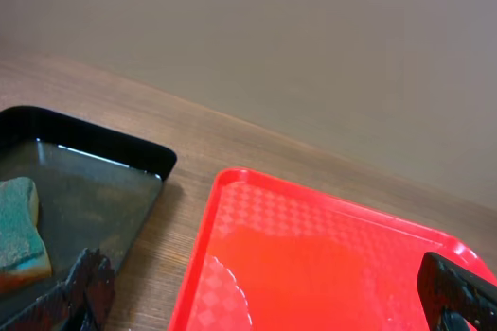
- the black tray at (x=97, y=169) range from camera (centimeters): 35
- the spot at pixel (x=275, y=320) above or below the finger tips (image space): below
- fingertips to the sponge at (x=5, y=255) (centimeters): 21
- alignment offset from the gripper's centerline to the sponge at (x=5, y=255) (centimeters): left 18, down 8
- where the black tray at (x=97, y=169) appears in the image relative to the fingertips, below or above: above
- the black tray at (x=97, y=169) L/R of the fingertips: left
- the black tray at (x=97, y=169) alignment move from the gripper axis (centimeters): left 19, down 9
